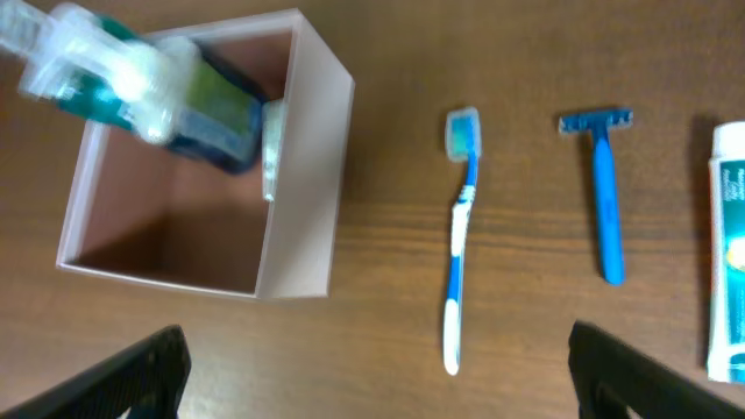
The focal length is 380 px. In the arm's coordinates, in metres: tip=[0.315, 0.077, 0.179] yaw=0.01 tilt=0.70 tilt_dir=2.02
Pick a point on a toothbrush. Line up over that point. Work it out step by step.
Toothbrush: pixel (463, 127)
Spot straight below the gripper: (458, 306)
Gap right in the picture ≈ 0.009 m
Gap up in the picture ≈ 0.130 m
Picture right, in the arm's axes = (cos(yaw), sin(yaw)) = (cos(0.01), sin(0.01)) = (1.000, 0.010)
Picture up, in the arm's axes = (-sin(yaw), cos(yaw)) = (-0.010, 1.000)
Move = gap right · picture right + gap up · picture up = 0.009 · (1.000, 0.010) + 0.130 · (-0.010, 1.000) = (0.008, 0.130) m
Target = tip + move = (0.315, 0.077) + (0.008, 0.130) = (0.323, 0.207) m
Length of the move = √(0.008² + 0.130²) = 0.130 m
Lined up before moving (within 0.02 m)? 0.130 ≥ 0.02, so no
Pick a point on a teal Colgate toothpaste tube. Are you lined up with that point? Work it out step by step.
Teal Colgate toothpaste tube: pixel (725, 364)
Spot straight below the gripper: (458, 306)
Gap right in the picture ≈ 0.145 m
Gap up in the picture ≈ -0.027 m
Picture right, in the arm's axes = (cos(yaw), sin(yaw)) = (cos(0.01), sin(0.01)) = (1.000, 0.010)
Picture up, in the arm's axes = (-sin(yaw), cos(yaw)) = (-0.010, 1.000)
Move = gap right · picture right + gap up · picture up = 0.145 · (1.000, 0.010) + (-0.027) · (-0.010, 1.000) = (0.145, -0.026) m
Target = tip + move = (0.315, 0.077) + (0.145, -0.026) = (0.460, 0.051) m
Length of the move = √(0.145² + (-0.026)²) = 0.147 m
Lined up (within 0.02 m)? 0.147 ≥ 0.02, so no
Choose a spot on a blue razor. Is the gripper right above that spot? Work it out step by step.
Blue razor: pixel (598, 121)
Spot straight below the gripper: (458, 306)
Gap right in the picture ≈ 0.097 m
Gap up in the picture ≈ 0.122 m
Picture right, in the arm's axes = (cos(yaw), sin(yaw)) = (cos(0.01), sin(0.01)) = (1.000, 0.010)
Picture up, in the arm's axes = (-sin(yaw), cos(yaw)) = (-0.010, 1.000)
Move = gap right · picture right + gap up · picture up = 0.097 · (1.000, 0.010) + 0.122 · (-0.010, 1.000) = (0.096, 0.123) m
Target = tip + move = (0.315, 0.077) + (0.096, 0.123) = (0.411, 0.200) m
Length of the move = √(0.096² + 0.123²) = 0.156 m
Lined up (within 0.02 m)? 0.156 ≥ 0.02, so no
